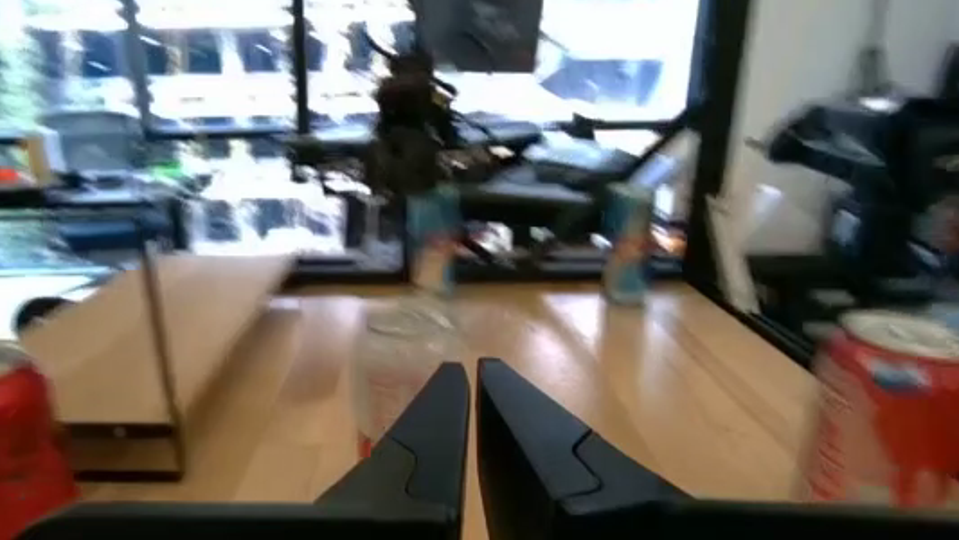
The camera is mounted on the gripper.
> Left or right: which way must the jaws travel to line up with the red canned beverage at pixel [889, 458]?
right
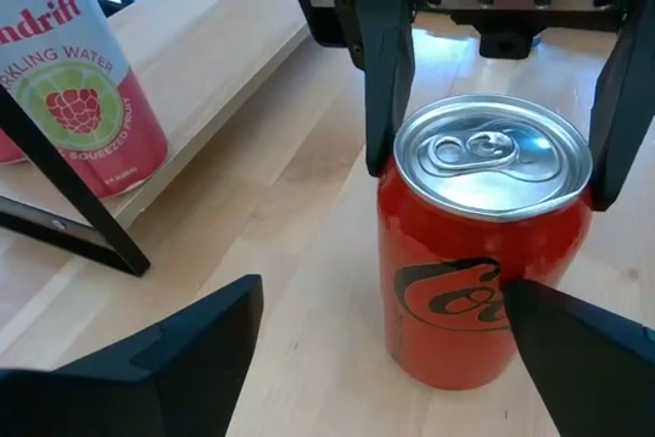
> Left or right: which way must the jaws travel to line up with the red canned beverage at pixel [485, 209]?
right
